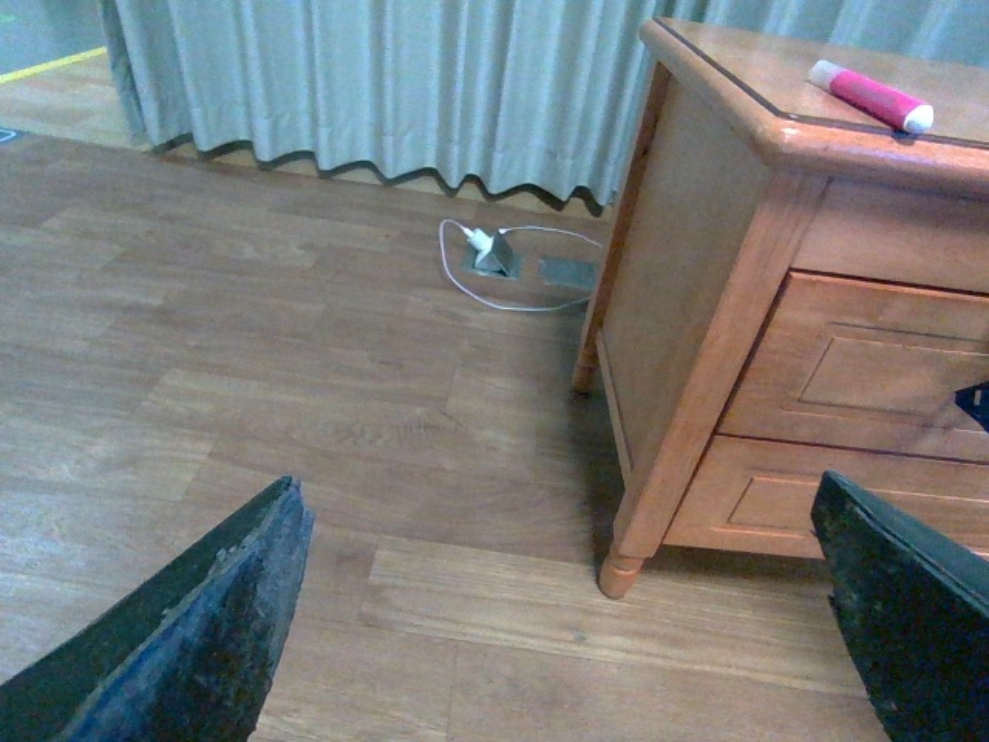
- Before grasping the drawer located at [859, 364], does the gripper need to go left?
= No
- how far forward along the approach axis is the wooden nightstand located at [788, 325] relative to the finger tips
In mm, please.
= 317
- Euclidean distance, fingertips → the pink marker located at [904, 112]? In mm, please.
= 365
- Distance of the drawer located at [859, 364] from the lens? In mm, please.
= 457
- From the jaws, how far left or right is the wooden nightstand located at [788, 325]? In mm, please.
= 200 right
